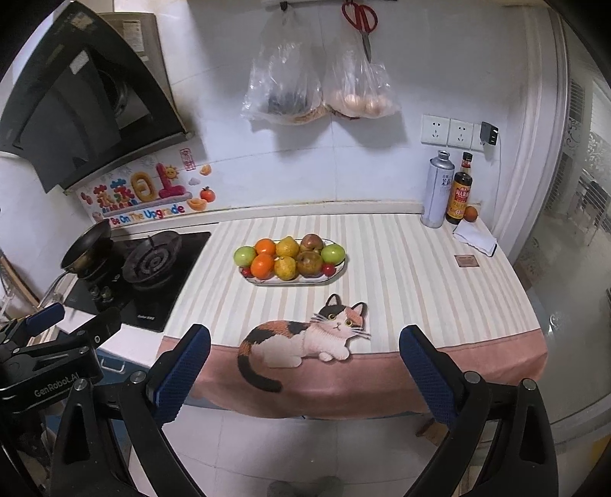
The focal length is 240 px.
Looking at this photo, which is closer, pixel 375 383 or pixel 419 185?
pixel 375 383

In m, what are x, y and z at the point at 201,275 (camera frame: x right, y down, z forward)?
(-0.303, 0.045, 0.659)

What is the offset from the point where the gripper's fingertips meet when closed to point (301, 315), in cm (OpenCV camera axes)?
(-0.5, 9.1, 39.9)

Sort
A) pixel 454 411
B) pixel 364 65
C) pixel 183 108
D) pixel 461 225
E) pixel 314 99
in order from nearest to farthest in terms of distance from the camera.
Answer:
pixel 454 411 < pixel 364 65 < pixel 314 99 < pixel 183 108 < pixel 461 225

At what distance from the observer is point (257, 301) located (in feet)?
1.872

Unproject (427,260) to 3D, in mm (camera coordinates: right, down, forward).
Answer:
(346, 3, 595)

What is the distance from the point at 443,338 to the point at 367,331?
0.175 m

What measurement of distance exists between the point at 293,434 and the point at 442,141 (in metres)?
1.350

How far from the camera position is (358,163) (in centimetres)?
66.5

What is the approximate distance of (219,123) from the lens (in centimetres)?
59.0

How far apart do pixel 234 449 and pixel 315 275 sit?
3.428ft

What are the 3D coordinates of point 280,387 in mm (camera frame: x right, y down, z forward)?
(-45, 248, 411)

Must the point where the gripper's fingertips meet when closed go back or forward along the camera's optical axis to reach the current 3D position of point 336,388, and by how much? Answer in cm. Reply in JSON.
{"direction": "forward", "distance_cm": 26.9}

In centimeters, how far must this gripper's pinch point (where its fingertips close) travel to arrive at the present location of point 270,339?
39.5

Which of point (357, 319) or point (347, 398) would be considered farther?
point (357, 319)

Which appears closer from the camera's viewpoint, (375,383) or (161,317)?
(375,383)

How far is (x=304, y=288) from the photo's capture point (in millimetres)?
585

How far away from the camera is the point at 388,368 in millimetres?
411

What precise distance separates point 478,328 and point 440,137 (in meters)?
0.541

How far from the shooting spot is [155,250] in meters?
0.740

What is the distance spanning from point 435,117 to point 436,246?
38.8 centimetres

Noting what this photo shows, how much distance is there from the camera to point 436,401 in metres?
0.070

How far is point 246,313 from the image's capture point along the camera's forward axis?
21.57 inches

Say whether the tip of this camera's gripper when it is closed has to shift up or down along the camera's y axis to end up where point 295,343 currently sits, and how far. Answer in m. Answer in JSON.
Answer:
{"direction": "down", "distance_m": 0.140}

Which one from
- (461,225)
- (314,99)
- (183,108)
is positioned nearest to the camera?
(314,99)

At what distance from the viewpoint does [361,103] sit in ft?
1.447

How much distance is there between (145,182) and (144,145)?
240 millimetres
